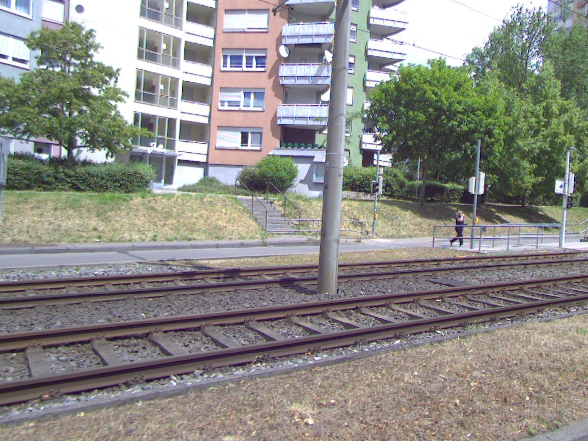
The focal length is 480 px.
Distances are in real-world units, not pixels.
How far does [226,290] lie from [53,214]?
1192 centimetres

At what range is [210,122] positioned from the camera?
3575 centimetres

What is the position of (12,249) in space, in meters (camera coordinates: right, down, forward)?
(-8.12, 0.81, 14.13)

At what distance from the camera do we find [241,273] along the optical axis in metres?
10.4

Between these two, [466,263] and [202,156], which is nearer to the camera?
[466,263]

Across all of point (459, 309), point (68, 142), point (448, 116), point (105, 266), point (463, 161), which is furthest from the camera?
point (463, 161)

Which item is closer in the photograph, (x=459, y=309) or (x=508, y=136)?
(x=459, y=309)

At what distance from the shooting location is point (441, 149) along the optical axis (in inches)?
1328

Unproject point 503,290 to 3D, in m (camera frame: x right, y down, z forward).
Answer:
(4.14, 1.32, 9.50)

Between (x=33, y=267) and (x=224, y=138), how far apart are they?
87.5 feet

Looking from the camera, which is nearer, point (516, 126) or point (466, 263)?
point (466, 263)

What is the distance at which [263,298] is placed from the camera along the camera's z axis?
780 centimetres

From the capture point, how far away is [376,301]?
26.1ft

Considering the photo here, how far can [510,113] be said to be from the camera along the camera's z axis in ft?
105

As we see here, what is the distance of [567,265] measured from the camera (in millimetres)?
13607

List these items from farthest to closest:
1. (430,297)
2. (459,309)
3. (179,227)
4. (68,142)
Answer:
(68,142)
(179,227)
(430,297)
(459,309)

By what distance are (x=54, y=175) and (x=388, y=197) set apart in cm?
2031

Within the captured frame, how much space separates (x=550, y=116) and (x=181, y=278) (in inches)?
1342

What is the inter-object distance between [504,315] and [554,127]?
31.4 meters

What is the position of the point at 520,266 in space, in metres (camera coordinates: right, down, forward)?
(5.92, 1.15, 12.54)

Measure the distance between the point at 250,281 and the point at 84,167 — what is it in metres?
16.9

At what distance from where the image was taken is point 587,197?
5347cm

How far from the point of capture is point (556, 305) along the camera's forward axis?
24.5ft
